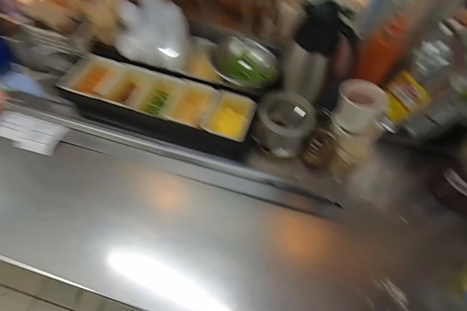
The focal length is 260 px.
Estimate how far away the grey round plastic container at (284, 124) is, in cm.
65.5
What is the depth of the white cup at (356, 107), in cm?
62.9
